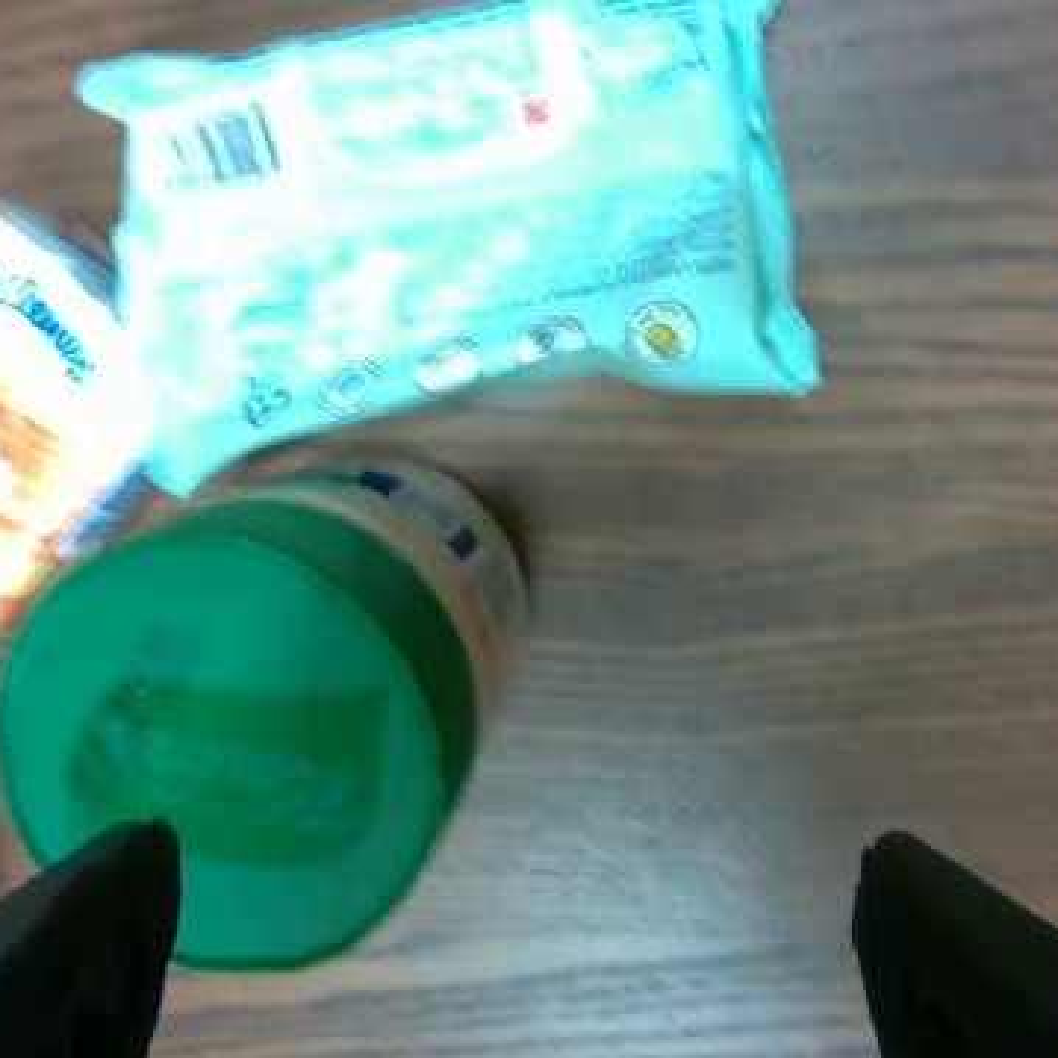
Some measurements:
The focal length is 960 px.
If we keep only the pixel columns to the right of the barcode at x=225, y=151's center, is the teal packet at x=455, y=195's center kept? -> Yes.
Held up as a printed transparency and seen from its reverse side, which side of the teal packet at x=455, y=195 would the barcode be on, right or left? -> Right.
